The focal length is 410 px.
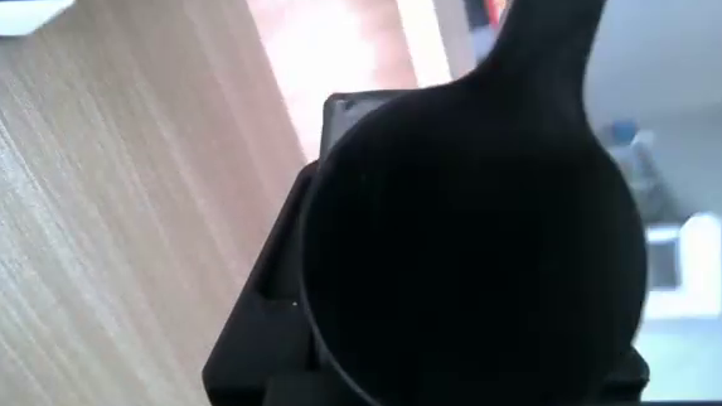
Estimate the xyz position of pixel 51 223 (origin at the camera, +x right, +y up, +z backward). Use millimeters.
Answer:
(-226, -15, -295)

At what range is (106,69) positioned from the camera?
345mm

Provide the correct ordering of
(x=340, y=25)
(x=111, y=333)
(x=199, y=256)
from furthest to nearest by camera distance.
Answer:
1. (x=340, y=25)
2. (x=199, y=256)
3. (x=111, y=333)

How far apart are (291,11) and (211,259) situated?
32.7 centimetres

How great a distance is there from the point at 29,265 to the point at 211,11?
0.331m

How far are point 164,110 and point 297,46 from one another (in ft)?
0.710

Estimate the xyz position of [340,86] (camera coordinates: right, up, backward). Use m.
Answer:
(-0.027, 0.157, -0.547)

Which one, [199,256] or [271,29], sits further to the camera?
[271,29]

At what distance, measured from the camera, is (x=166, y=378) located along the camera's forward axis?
370mm

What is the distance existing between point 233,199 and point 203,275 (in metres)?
0.094

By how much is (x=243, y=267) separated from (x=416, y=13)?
0.326 meters

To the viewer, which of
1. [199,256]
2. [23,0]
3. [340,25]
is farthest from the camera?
[340,25]

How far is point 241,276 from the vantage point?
470mm

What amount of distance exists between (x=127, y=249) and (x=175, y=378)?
0.129 metres

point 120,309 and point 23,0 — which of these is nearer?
point 23,0

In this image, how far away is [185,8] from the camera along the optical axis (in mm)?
433

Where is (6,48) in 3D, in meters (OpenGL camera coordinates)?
(-0.247, 0.108, -0.279)

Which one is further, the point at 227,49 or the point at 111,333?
the point at 227,49

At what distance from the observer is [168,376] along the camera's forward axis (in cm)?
37.1

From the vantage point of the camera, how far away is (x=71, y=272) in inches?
11.98

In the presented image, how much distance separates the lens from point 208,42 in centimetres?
45.9

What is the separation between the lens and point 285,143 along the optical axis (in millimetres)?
577

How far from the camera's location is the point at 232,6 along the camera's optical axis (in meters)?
0.503
